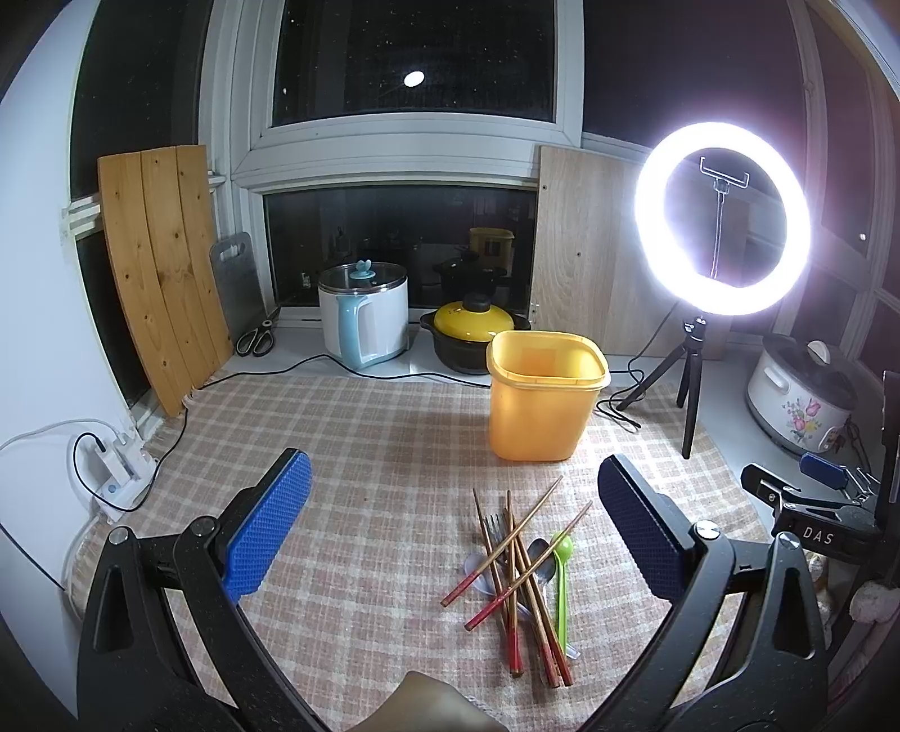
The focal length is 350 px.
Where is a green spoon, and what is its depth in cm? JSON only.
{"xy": [563, 552], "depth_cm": 30.8}
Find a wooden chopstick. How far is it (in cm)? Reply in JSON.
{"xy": [457, 590], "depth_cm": 27.3}
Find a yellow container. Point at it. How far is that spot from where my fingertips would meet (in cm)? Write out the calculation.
Where the fingertips would meet: pixel (450, 446), depth ≈ 13.1 cm
Yellow container: pixel (548, 379), depth ≈ 35.4 cm
Forward = object depth - fingertip depth = 35.4 - 13.1 = 22.3 cm
Right of the fingertips ≈ 10.2 cm
Down from the fingertips ≈ -1.0 cm
Distance = √(forward² + right² + down²) = √(22.3² + 10.2² + (-1.0)²) = 24.5 cm
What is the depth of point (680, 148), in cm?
30.8
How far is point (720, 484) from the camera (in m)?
0.368
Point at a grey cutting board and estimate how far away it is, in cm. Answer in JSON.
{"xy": [229, 255], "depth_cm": 59.2}
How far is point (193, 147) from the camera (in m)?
0.407
